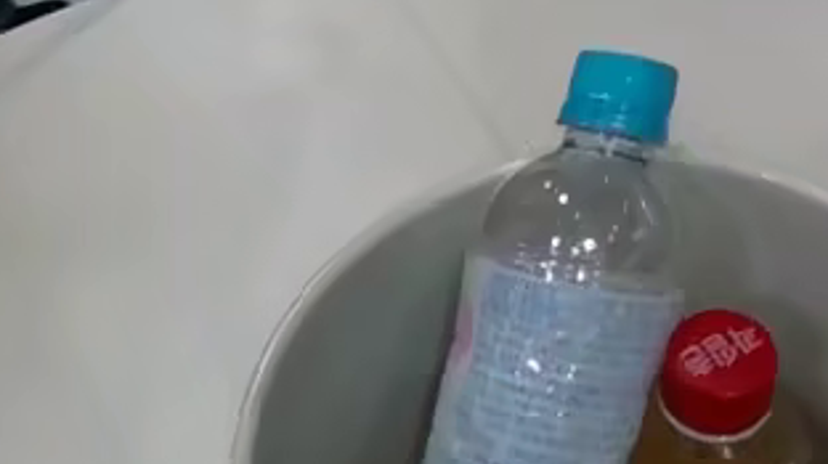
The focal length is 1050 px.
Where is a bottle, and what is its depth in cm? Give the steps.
Location: (569, 303)
Endpoints: (446, 363), (640, 418)
Size in the image = √((640 − 446)² + (418 − 363)²) = 202 px
True size ≈ 5.8 cm
Depth = focal length × true size / size in the image = 1050 × 5.8 / 202 = 30.1 cm
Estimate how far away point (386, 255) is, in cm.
33.0
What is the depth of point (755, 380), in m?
0.289
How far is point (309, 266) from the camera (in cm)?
61.5
